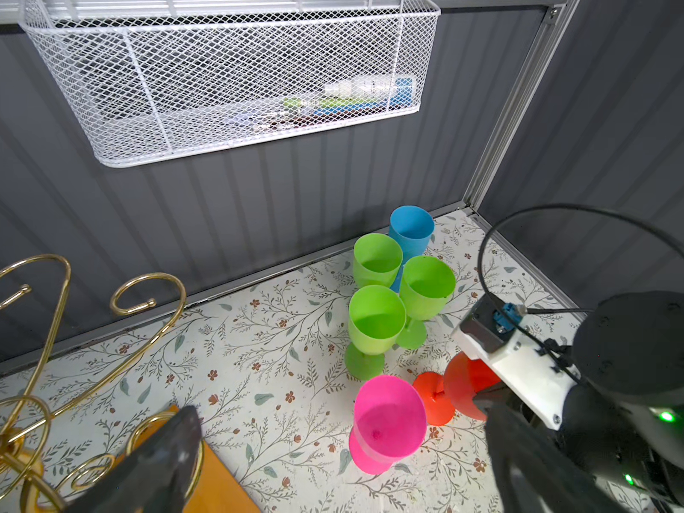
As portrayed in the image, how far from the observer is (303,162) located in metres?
0.53

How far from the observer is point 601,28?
513 mm

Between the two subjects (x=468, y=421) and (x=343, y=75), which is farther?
(x=468, y=421)

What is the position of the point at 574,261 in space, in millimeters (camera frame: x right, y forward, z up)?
(540, 669, -10)

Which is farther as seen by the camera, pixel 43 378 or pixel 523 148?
pixel 523 148

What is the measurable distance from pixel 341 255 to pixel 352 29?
44.0cm

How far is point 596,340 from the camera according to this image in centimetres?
15.7

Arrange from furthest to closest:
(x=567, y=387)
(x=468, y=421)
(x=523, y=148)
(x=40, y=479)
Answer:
(x=523, y=148) → (x=468, y=421) → (x=567, y=387) → (x=40, y=479)

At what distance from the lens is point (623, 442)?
0.588ft

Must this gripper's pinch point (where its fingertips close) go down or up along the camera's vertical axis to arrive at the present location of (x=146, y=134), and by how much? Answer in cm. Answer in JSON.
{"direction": "up", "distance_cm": 16.1}

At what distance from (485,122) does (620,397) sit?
27.46 inches

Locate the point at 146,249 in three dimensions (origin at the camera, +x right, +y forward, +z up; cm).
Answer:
(-34.5, 50.7, 1.2)

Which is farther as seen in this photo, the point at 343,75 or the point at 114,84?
the point at 343,75

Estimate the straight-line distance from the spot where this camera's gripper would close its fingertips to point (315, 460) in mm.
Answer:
421

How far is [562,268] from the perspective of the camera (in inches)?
27.55

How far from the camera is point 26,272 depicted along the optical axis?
439 millimetres

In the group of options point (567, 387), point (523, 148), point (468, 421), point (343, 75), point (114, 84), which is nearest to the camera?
point (567, 387)

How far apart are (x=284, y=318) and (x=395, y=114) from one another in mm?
400

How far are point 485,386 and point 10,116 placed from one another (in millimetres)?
594

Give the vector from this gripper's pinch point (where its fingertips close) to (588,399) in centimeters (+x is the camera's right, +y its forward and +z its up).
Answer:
(17.5, 10.9, -4.4)

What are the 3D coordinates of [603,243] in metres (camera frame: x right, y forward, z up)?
(0.550, 0.604, 0.025)

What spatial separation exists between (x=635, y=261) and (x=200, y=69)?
31.04 inches

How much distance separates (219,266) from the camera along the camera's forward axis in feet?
2.01

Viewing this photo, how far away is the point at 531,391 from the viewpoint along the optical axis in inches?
8.50

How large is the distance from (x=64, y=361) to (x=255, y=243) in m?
0.38

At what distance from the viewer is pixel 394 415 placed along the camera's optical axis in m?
0.39

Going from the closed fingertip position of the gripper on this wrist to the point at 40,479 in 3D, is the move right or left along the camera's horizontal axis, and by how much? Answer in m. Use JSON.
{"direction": "left", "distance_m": 0.177}
